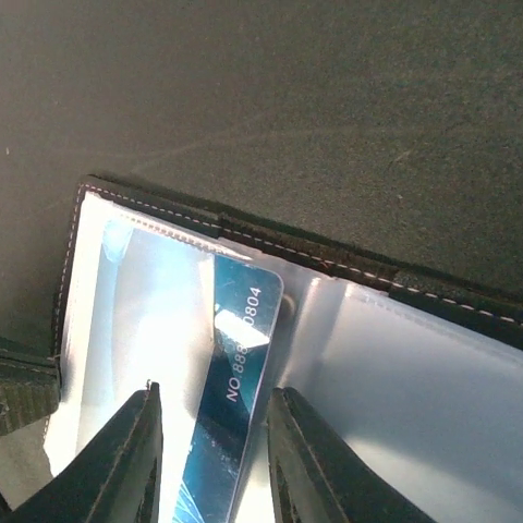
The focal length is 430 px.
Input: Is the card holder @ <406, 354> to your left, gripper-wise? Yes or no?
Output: No
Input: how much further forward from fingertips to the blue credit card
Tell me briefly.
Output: Looks like 1.1 centimeters.
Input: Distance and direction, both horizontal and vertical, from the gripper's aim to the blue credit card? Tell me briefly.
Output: That's 0.7 centimeters to the right and 2.5 centimeters up.
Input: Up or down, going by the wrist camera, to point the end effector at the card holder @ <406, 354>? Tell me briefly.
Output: Move up in the image.
